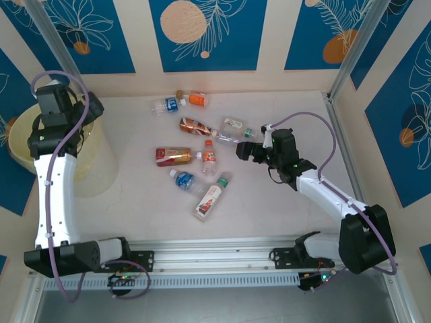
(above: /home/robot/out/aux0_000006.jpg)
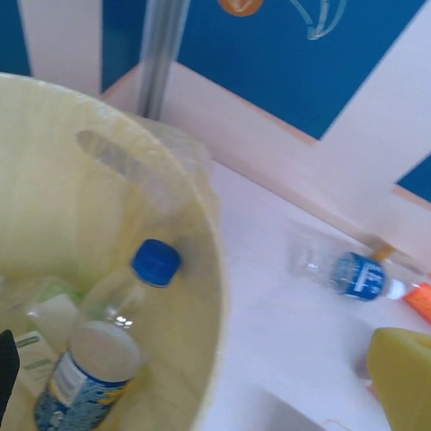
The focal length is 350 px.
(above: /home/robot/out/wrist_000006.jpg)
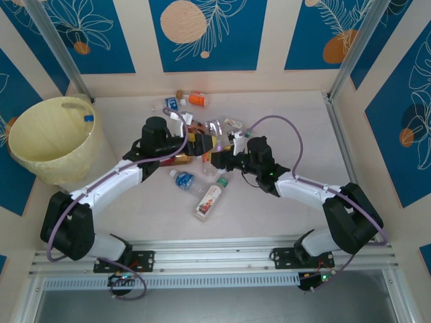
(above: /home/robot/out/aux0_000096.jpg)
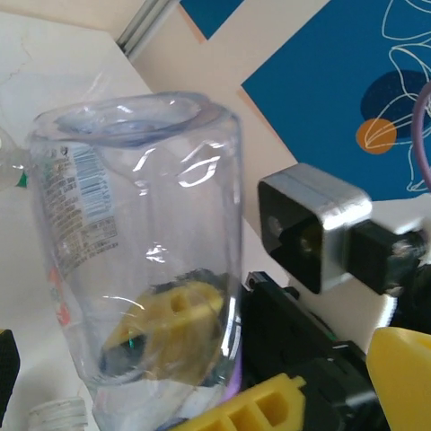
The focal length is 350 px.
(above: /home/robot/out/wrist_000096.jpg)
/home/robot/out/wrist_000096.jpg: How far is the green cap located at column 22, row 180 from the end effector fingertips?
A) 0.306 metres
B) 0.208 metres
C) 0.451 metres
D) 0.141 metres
A
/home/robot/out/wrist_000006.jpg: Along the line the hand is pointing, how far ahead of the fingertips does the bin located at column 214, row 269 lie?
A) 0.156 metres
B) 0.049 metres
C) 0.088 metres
C
